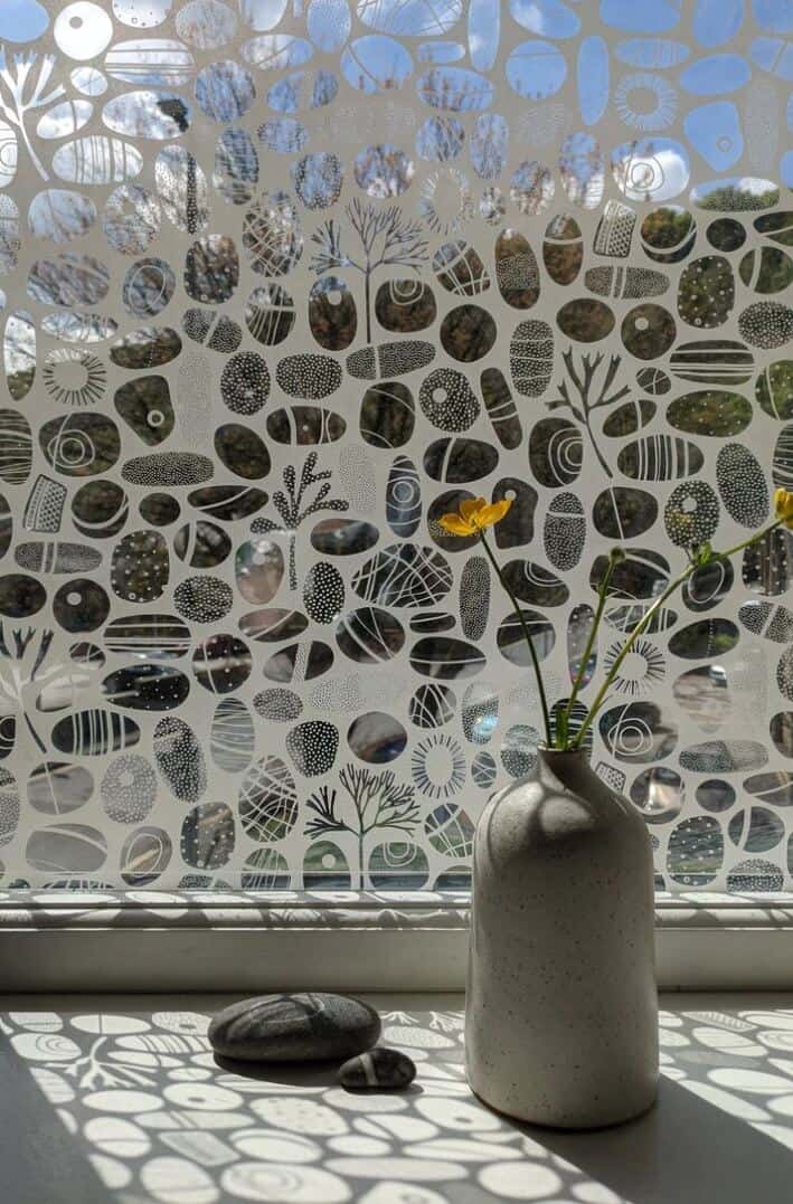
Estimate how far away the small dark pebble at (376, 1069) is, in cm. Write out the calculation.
Edge pixels: (338, 1070), (416, 1070)
Real size ≈ 2.9 cm
Apparent size = 416 − 338 = 78 px
Focal length ≈ 1290 px
Depth = focal length × real size / apparent size = 1290 × 2.9 / 78 = 48.0 cm
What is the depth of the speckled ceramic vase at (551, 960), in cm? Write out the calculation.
Edge pixels: (562, 749), (560, 1129)
Real size ≈ 13.2 cm
Apparent size = √((562 − 560)² + (1129 − 749)²) = 380 px
Depth = focal length × real size / apparent size = 1290 × 13.2 / 380 = 44.8 cm
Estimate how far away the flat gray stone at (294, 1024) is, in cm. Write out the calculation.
Edge pixels: (207, 1029), (381, 1028)
Real size ≈ 6.7 cm
Apparent size = √((381 − 207)² + (1029 − 1028)²) = 174 px
Depth = focal length × real size / apparent size = 1290 × 6.7 / 174 = 49.7 cm
